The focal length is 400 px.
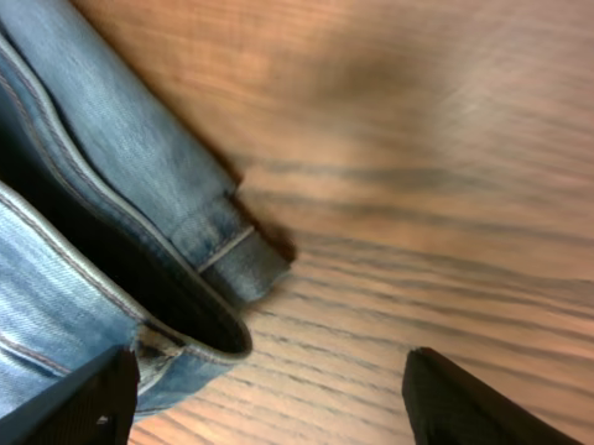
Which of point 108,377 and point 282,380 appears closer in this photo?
point 108,377

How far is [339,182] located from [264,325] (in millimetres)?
57

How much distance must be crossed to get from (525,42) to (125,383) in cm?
13.0

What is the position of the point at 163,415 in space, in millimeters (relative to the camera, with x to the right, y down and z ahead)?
(-54, 79, 159)

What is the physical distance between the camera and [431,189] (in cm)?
12.1

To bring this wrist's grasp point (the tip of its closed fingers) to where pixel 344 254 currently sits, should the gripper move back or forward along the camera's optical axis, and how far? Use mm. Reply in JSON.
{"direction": "forward", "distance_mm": 36}

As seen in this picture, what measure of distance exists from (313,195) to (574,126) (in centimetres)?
7.3

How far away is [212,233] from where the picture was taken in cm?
13.1

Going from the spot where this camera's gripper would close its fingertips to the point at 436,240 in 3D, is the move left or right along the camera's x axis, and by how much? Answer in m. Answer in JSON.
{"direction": "right", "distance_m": 0.048}

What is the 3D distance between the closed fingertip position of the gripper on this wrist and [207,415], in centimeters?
7.8

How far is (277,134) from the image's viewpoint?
0.414 ft

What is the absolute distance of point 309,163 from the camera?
0.414 ft

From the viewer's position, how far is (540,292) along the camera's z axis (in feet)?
0.399

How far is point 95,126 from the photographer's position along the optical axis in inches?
5.11

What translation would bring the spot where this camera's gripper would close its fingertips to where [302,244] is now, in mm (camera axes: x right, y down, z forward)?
(8, -27, 38)

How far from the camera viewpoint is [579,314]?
0.396 feet

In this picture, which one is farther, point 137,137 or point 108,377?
point 137,137

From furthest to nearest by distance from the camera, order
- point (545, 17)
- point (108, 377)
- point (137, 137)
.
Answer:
point (137, 137), point (545, 17), point (108, 377)

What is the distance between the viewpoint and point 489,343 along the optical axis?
0.419ft

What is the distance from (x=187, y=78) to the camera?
128 mm

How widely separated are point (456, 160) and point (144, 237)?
101 millimetres

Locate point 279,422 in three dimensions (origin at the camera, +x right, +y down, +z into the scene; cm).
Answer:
(-0.7, 7.4, 14.9)

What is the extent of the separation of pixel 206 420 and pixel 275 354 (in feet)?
0.144

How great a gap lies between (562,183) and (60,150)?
0.156 m

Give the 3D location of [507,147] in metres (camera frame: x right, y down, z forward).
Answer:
(0.058, -0.021, 0.115)

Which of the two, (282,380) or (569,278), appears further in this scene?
(282,380)

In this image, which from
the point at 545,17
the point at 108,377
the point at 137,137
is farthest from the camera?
the point at 137,137
